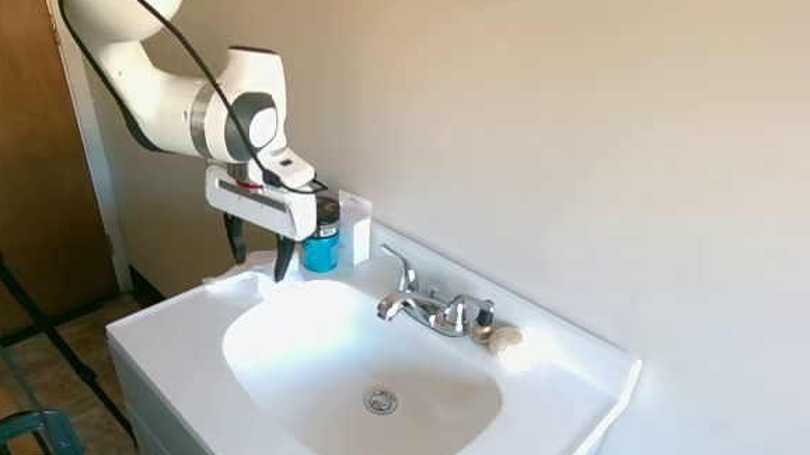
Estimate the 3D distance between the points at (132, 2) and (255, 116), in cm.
22.2
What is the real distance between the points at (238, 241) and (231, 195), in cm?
8.6
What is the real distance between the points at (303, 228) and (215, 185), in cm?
17.5
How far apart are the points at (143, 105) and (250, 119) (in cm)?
13.0
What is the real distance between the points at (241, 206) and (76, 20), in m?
0.37
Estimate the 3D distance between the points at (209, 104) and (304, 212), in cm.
20.2
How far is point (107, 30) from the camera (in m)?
0.49
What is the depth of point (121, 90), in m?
0.62
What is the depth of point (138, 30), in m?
0.48
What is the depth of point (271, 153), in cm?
76.5
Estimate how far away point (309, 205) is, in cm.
78.9
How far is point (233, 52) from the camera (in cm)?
69.3
